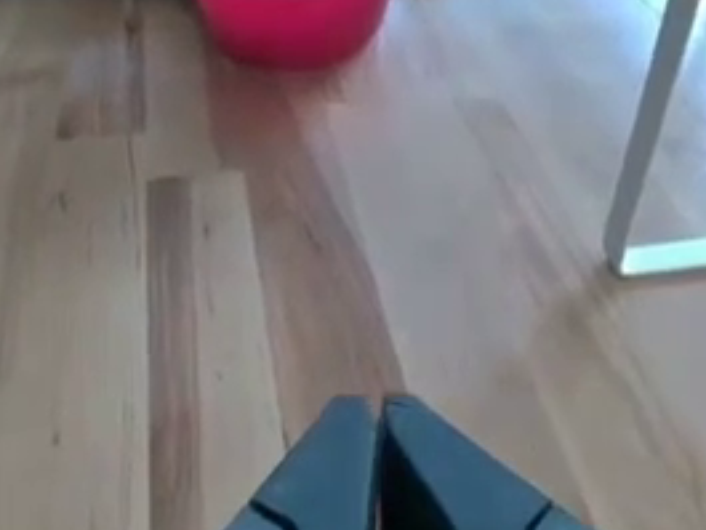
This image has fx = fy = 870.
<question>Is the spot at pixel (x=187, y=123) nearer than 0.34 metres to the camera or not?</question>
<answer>no</answer>
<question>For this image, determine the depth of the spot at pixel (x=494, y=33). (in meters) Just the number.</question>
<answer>0.496</answer>
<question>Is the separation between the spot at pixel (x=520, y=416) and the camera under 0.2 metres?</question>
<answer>no</answer>
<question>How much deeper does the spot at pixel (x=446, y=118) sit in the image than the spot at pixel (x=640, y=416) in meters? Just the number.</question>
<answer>0.134</answer>
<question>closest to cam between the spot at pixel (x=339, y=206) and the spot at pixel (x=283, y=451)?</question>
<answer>spot at pixel (x=283, y=451)</answer>
